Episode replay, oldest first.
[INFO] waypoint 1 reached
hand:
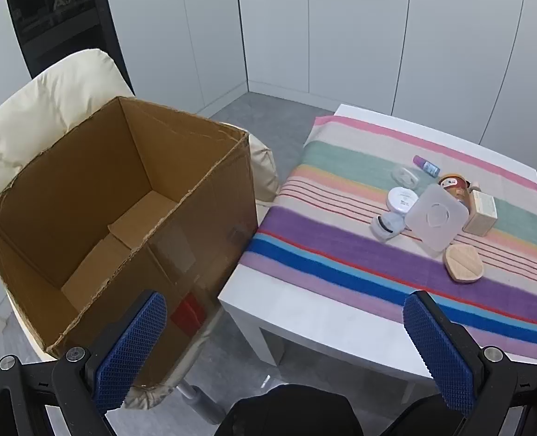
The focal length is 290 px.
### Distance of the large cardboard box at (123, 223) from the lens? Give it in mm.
493

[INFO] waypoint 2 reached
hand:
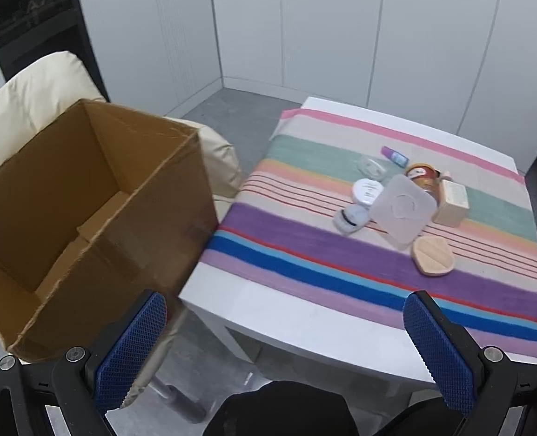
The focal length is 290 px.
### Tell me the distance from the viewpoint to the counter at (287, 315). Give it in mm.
333

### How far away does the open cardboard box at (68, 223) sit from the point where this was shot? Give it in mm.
433

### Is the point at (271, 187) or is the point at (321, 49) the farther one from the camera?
point at (321, 49)

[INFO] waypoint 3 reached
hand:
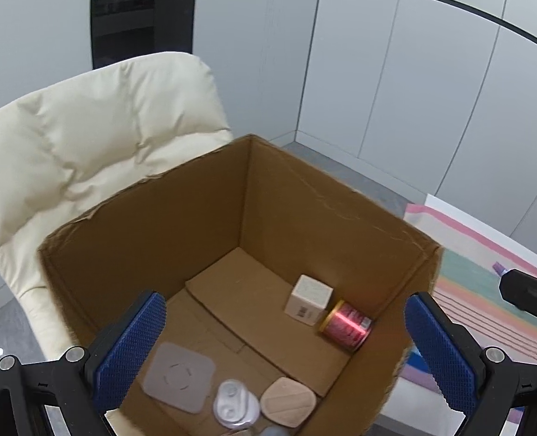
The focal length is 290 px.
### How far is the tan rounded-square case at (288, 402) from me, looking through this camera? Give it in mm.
300

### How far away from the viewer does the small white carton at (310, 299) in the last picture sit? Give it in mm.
379

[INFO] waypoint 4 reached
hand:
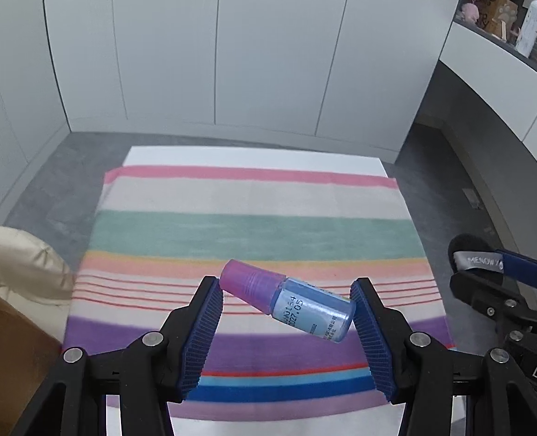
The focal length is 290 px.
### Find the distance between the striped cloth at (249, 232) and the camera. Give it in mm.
436

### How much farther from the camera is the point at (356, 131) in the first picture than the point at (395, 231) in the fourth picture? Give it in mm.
104

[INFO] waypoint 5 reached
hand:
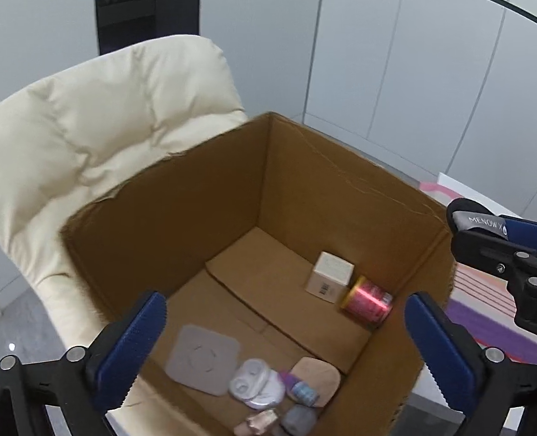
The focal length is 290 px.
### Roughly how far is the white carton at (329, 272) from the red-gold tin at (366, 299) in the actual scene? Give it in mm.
65

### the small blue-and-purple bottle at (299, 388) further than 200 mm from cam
yes

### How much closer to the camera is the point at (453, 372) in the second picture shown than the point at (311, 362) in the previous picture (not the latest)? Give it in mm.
255

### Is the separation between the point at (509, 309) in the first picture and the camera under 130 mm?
no

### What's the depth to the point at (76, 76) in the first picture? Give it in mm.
469

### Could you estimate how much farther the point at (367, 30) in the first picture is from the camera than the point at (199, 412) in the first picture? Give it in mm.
470

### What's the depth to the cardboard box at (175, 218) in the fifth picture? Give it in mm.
317

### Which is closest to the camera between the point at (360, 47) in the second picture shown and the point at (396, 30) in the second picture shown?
point at (396, 30) in the second picture shown

